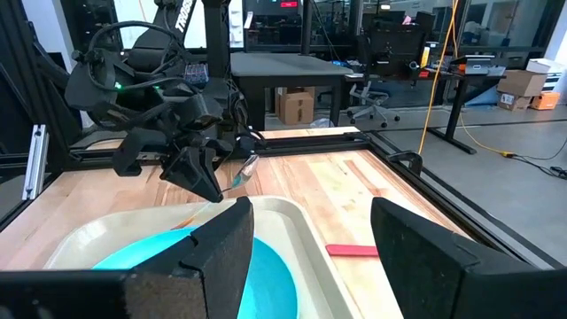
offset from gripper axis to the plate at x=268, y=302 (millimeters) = left 35 and down 215
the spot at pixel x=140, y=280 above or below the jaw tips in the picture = below
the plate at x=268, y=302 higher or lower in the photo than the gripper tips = lower
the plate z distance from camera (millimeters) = 330
